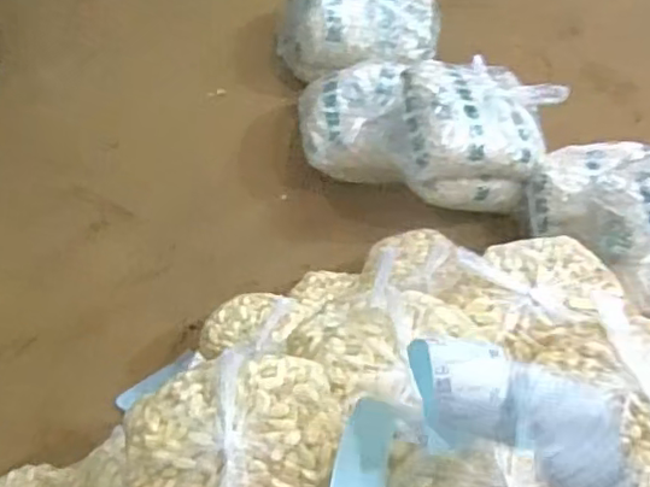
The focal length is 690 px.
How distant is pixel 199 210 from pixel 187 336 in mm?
291

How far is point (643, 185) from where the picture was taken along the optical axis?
102.1 cm

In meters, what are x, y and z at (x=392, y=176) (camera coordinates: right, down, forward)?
(0.128, -0.120, 1.371)

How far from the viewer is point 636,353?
0.807 metres

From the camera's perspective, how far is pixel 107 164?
4.807 feet

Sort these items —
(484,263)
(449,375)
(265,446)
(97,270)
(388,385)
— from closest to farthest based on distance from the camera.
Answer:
(449,375)
(265,446)
(388,385)
(484,263)
(97,270)

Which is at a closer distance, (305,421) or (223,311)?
(305,421)

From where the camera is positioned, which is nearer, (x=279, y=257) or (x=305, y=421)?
(x=305, y=421)

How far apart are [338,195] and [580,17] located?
0.807 metres

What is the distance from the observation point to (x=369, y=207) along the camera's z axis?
4.772 ft

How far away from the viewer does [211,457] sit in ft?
2.223

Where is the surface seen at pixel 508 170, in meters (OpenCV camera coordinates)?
(0.333, -0.125, 1.308)

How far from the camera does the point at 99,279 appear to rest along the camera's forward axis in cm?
137.5

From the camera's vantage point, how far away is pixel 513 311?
2.979 ft

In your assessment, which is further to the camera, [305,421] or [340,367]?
[340,367]

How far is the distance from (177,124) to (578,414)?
3.785 ft

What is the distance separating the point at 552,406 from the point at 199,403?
13.90 inches

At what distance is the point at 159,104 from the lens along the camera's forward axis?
5.018ft

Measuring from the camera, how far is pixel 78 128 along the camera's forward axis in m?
1.481

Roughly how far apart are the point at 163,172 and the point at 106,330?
14.09 inches

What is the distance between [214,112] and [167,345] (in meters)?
0.518

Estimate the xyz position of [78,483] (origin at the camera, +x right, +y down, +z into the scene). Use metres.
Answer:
(-0.344, 0.337, 0.920)

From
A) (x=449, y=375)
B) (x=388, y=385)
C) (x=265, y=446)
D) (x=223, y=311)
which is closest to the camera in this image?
(x=449, y=375)
